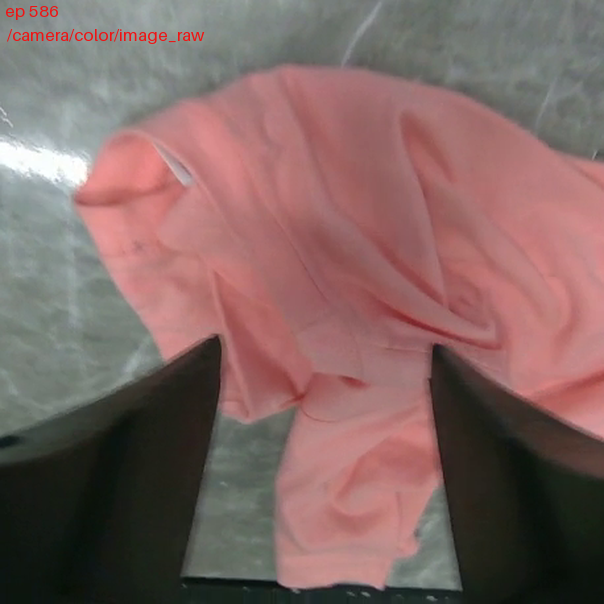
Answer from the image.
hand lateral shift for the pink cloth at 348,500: right: 0.7cm
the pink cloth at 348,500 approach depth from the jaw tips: 1.1cm
